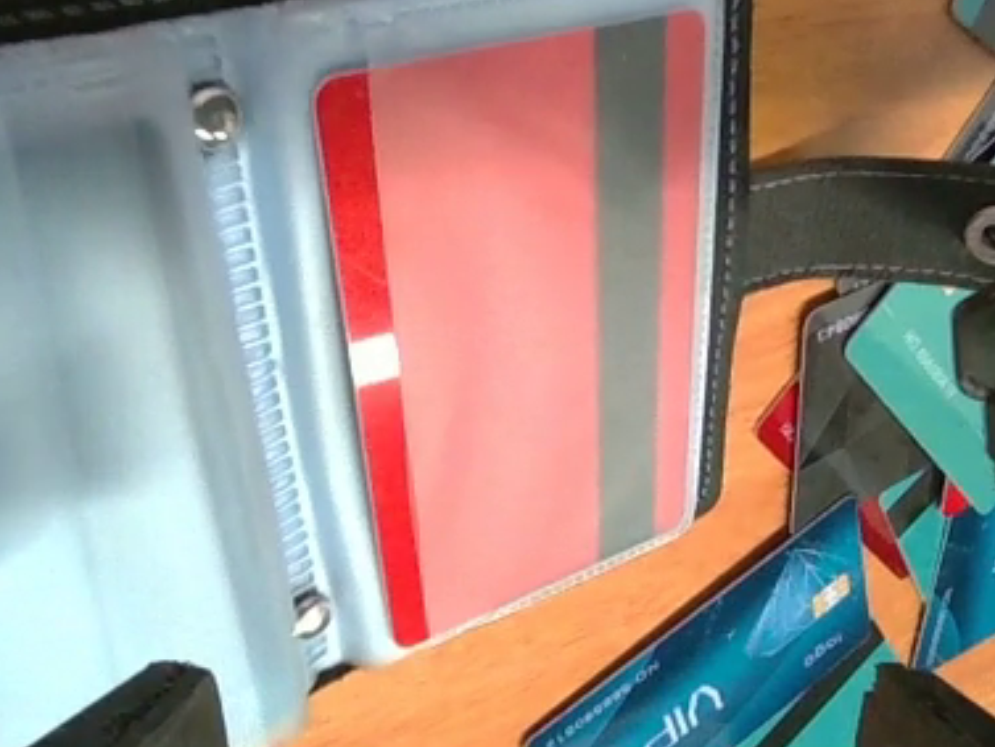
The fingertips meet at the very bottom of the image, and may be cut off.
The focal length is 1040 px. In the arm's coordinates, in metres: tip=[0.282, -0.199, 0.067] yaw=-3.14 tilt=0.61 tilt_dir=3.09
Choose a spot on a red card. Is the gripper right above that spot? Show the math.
Red card: pixel (515, 180)
Where the gripper would land: (319, 470)
Offset right in the picture ≈ 0.028 m
Offset up in the picture ≈ 0.034 m
Picture right, in the arm's axes = (cos(yaw), sin(yaw)) = (cos(-3.14), sin(-3.14)) = (-1.000, -0.002)
Picture up, in the arm's axes = (-sin(yaw), cos(yaw)) = (0.002, -1.000)
Move = offset right × picture right + offset up × picture up = 0.028 × (-1.000, -0.002) + 0.034 × (0.002, -1.000) = (-0.028, -0.034) m
New position = tip + move = (0.282, -0.199) + (-0.028, -0.034) = (0.254, -0.233) m
Length of the move = √((-0.028)² + (-0.034)²) = 0.044 m
Lined up (within 0.02 m)? 0.044 ≥ 0.02, so no
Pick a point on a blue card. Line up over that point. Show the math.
Blue card: pixel (901, 352)
Where the gripper would land: (319, 470)
Offset right in the picture ≈ 0.120 m
Offset up in the picture ≈ -0.018 m, after correcting for the viewing angle (in raw pixels, the point is above the landing spot)
Picture right, in the arm's axes = (cos(yaw), sin(yaw)) = (cos(-3.14), sin(-3.14)) = (-1.000, -0.002)
Picture up, in the arm's axes = (-sin(yaw), cos(yaw)) = (0.002, -1.000)
Move = offset right × picture right + offset up × picture up = 0.120 × (-1.000, -0.002) + (-0.018) × (0.002, -1.000) = (-0.120, 0.018) m
New position = tip + move = (0.282, -0.199) + (-0.120, 0.018) = (0.162, -0.181) m
Length of the move = √((-0.120)² + 0.018²) = 0.121 m
Lined up before moving (within 0.02 m)? 0.121 ≥ 0.02, so no
